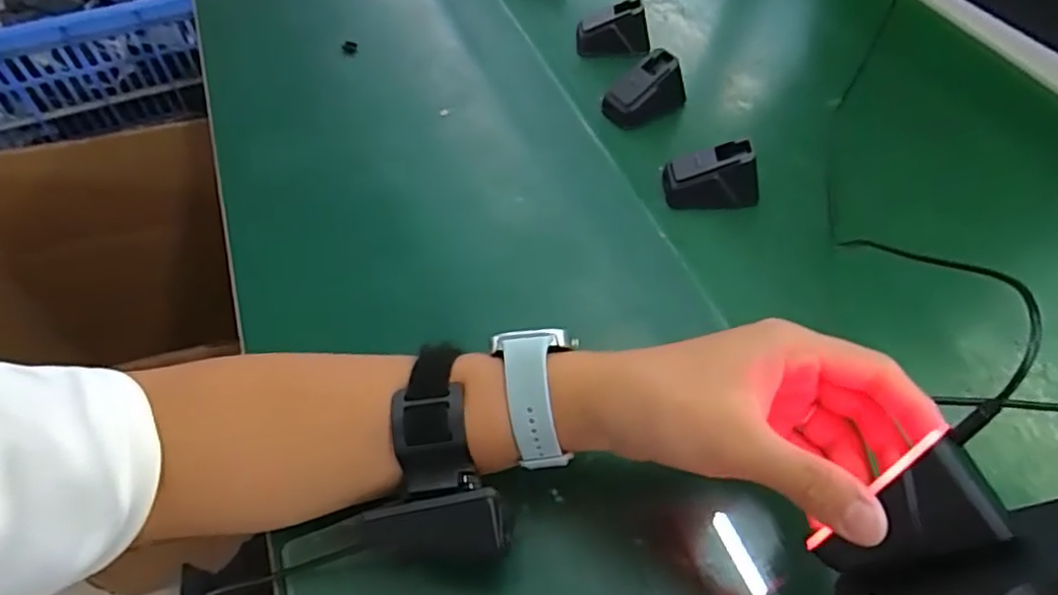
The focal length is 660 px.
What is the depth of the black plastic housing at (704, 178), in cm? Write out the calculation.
Opposite edges: (661, 175), (757, 175)
True size ≈ 7.1 cm
Size in pixels = 757 − 661 = 96 px
Distance = focal length × true size / size in pixels = 660 × 7.1 / 96 = 48.8 cm
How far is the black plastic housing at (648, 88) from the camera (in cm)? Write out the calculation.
Opposite edges: (606, 117), (678, 59)
True size ≈ 7.7 cm
Size in pixels = √((678 − 606)² + (117 − 59)²) = 92 px
Distance = focal length × true size / size in pixels = 660 × 7.7 / 92 = 55.2 cm
